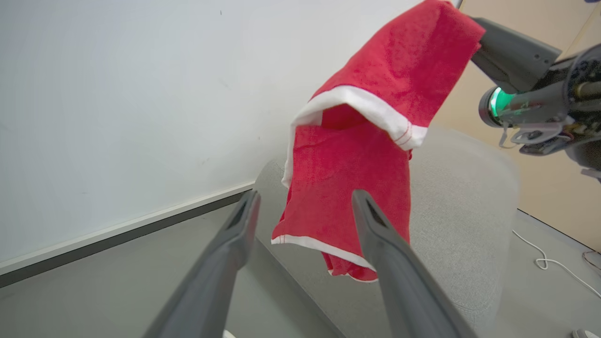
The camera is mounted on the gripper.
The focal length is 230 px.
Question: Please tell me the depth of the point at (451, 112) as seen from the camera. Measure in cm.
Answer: Roughly 129.6 cm from the viewpoint.

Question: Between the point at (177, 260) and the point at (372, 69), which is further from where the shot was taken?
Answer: It would be the point at (177, 260).

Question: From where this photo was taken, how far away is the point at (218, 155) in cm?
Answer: About 73.4 cm from the camera.

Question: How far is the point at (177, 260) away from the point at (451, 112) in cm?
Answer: They're about 151.5 cm apart.

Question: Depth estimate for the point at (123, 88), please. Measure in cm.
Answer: The point at (123, 88) sits about 47.2 cm away.

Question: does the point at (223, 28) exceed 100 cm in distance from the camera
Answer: No.

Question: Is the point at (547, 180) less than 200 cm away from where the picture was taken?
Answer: Yes.

